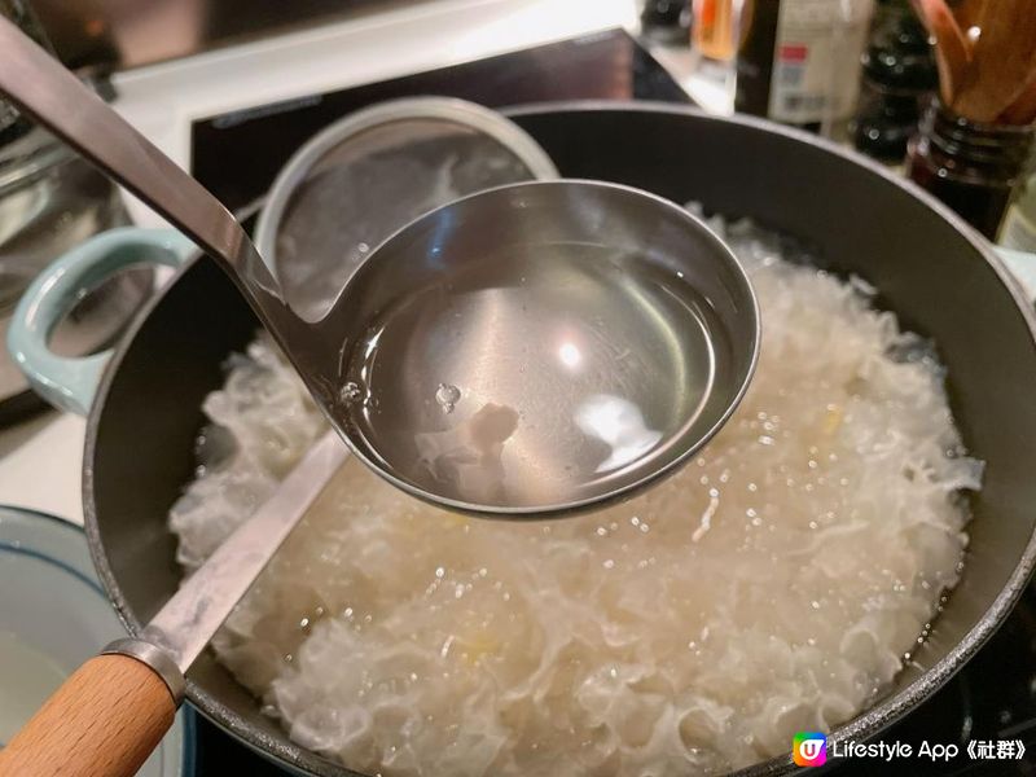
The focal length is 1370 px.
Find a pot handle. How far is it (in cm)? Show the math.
Position in the image: (65, 297)
Edge pixels: (29, 381), (139, 228)
Size in pixels = sqrt((139 - 29)**2 + (381 - 228)**2) = 188 px
Physical size ~ 6.5 cm
Distance from the camera = focal length * physical size / size in pixels = 1370 * 6.5 / 188 = 47.4 cm
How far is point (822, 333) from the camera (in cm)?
51.3
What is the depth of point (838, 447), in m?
0.479
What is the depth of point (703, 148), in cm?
54.8
